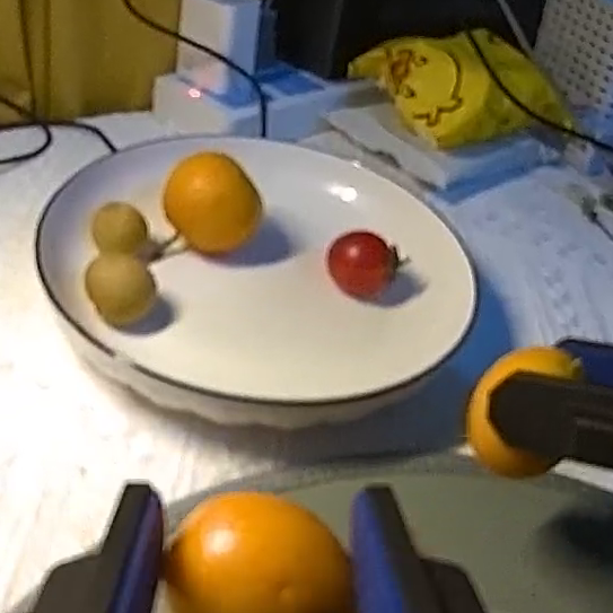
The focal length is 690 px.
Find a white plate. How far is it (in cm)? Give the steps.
Pixel: (254, 336)
Endpoints: (38, 266), (478, 300)
Size in pixels = √((478 - 38)² + (300 - 266)²) = 441 px
Real size ≈ 17.0 cm
Depth = focal length × real size / size in pixels = 690 × 17.0 / 441 = 26.6 cm
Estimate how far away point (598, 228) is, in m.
0.38
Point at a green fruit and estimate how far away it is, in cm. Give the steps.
Pixel: (122, 291)
Endpoints: (98, 255), (143, 317)
Size in pixels = √((143 - 98)² + (317 - 255)²) = 77 px
Real size ≈ 2.8 cm
Depth = focal length × real size / size in pixels = 690 × 2.8 / 77 = 25.1 cm
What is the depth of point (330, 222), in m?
0.33
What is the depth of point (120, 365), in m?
0.21
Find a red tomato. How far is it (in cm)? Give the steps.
Pixel: (360, 261)
Endpoints: (336, 238), (385, 287)
Size in pixels = √((385 - 336)² + (287 - 238)²) = 69 px
Real size ≈ 2.9 cm
Depth = focal length × real size / size in pixels = 690 × 2.9 / 69 = 29.0 cm
